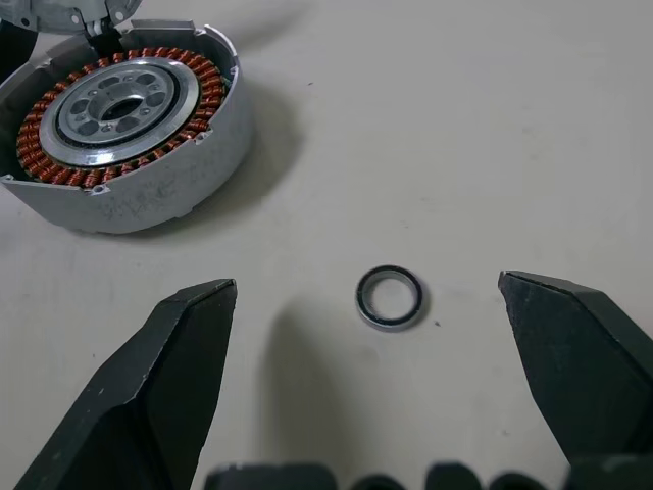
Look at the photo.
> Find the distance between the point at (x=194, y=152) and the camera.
The depth is 13 centimetres.
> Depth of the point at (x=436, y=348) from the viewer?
Looks like 11 centimetres.
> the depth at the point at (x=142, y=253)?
Roughly 14 centimetres.
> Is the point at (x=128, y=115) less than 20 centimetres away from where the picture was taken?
yes
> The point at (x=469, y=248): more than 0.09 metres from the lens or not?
yes
